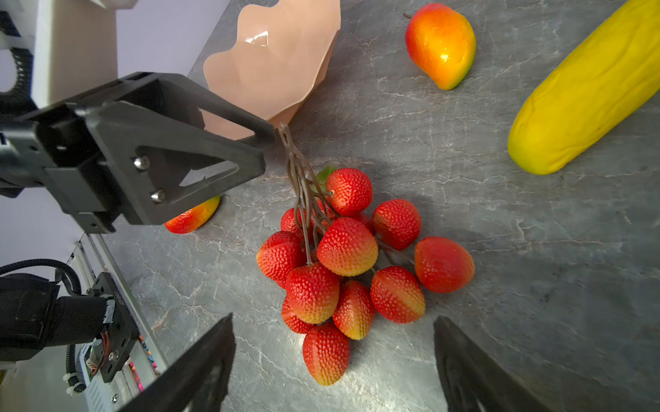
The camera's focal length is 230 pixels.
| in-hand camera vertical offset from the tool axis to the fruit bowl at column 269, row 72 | Up: 0.089 m |
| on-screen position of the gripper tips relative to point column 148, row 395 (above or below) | Above |
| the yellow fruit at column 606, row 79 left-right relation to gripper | Right |
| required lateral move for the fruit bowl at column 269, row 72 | Left |
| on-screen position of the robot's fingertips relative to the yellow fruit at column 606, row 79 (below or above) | Below |
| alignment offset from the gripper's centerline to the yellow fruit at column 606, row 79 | Right: 0.158 m / up: 0.085 m |
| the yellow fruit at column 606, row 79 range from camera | 0.132 m |
